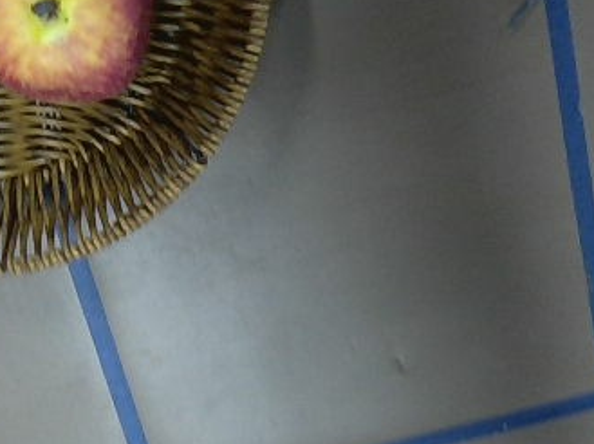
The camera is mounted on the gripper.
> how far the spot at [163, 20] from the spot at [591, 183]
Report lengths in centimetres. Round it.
21 centimetres
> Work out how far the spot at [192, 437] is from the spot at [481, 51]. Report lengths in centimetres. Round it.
23 centimetres
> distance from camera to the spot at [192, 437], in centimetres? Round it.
41 centimetres
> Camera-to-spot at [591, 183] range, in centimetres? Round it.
40 centimetres
